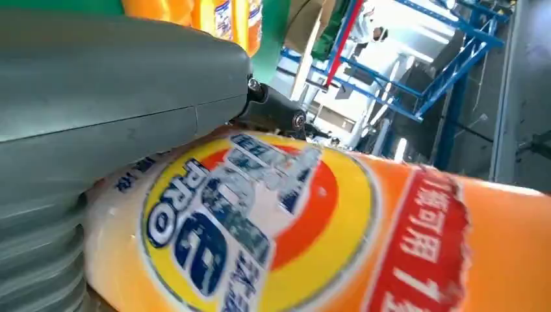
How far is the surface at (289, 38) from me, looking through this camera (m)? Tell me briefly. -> It's about 0.889 metres away.
